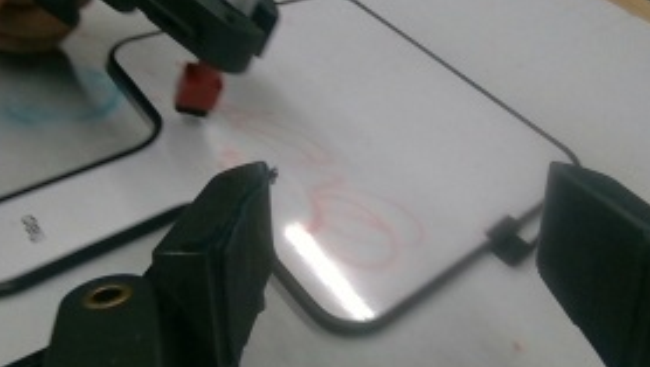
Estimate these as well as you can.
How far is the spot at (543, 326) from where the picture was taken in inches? 7.2 inches
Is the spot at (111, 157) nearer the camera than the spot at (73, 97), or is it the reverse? the spot at (111, 157)
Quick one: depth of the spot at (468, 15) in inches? 13.8 inches
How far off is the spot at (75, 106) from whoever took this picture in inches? 9.6 inches
